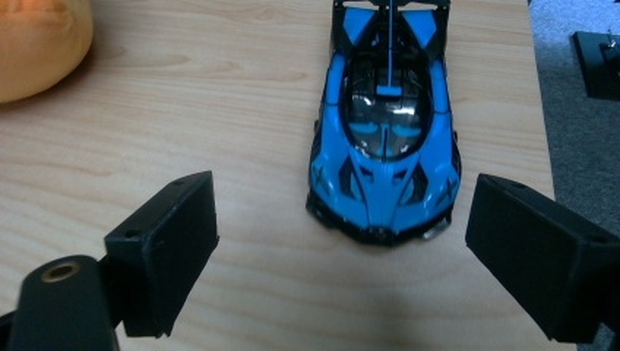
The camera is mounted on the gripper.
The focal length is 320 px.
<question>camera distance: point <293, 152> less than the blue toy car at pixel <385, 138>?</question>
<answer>No.</answer>
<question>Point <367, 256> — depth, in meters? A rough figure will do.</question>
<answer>0.14 metres.</answer>
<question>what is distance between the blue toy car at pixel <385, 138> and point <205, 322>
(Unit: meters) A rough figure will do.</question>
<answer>0.11 metres.</answer>
